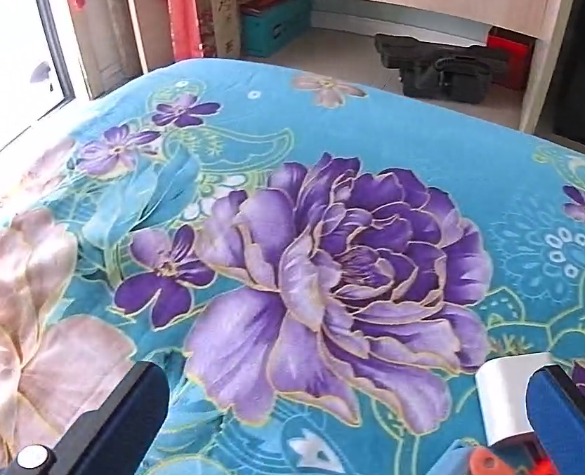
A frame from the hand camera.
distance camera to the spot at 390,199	30.5 cm.
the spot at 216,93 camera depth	42.0 cm.
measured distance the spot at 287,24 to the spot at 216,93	125.3 cm.
